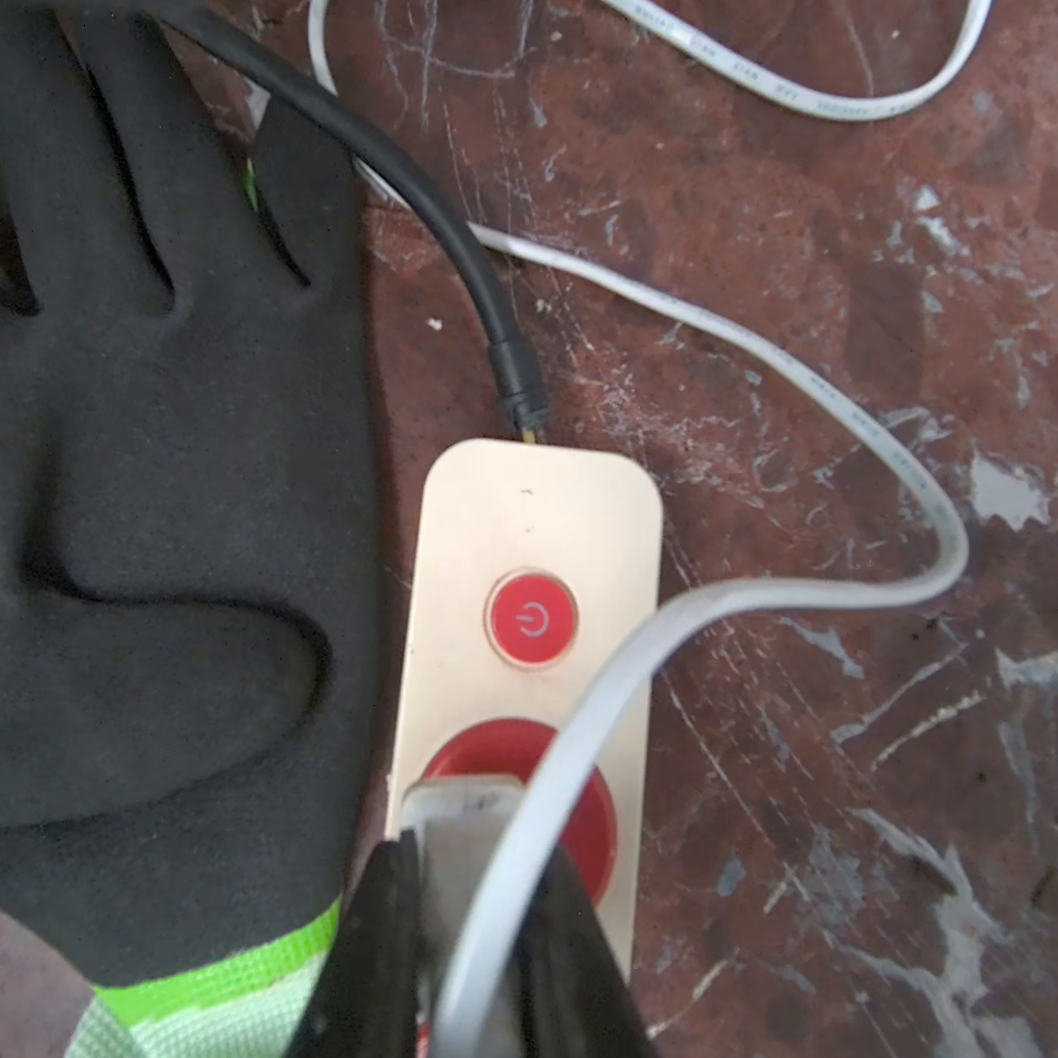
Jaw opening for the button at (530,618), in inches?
The width across the button at (530,618) works out to 0.7 in.
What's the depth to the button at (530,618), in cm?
Looking through the camera, the button at (530,618) is about 12.8 cm away.
